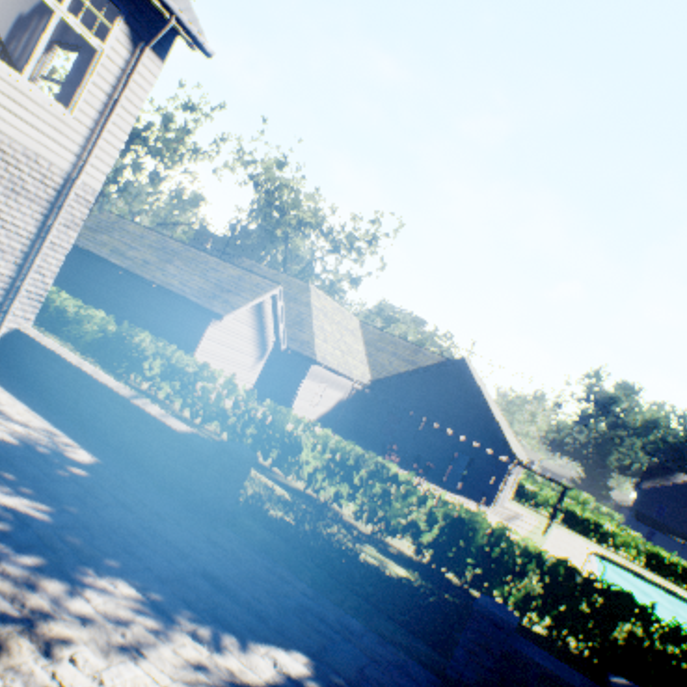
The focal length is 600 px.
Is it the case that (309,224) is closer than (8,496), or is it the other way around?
(8,496)

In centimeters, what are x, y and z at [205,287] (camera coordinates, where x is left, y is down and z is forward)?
(582, -236, 2422)

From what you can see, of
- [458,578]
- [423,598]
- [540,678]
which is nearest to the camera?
[540,678]

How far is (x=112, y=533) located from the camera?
6.06 meters

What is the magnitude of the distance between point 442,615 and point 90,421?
7.46 metres

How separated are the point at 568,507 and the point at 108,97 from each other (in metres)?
52.5

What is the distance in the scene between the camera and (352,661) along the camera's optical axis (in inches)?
240

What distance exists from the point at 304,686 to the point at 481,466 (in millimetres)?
34183

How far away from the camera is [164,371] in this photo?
1939 centimetres

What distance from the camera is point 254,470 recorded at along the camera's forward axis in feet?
52.8

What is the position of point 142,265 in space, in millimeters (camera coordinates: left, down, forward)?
(8884, -3458, 25200)

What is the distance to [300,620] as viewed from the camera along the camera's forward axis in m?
6.38

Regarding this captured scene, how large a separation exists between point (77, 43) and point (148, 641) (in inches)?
439

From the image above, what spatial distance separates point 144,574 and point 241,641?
1095 mm

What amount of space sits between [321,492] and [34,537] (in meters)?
12.6

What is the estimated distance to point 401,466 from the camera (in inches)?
1431

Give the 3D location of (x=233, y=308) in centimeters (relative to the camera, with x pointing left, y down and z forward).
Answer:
(443, -144, 2313)

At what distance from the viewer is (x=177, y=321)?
23.5 meters

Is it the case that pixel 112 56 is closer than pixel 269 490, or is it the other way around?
pixel 112 56

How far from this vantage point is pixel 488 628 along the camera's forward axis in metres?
6.52

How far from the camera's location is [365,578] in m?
10.6

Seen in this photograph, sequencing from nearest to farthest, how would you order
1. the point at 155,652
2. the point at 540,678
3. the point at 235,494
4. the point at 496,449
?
the point at 155,652 → the point at 540,678 → the point at 235,494 → the point at 496,449

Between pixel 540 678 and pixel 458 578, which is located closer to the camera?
pixel 540 678
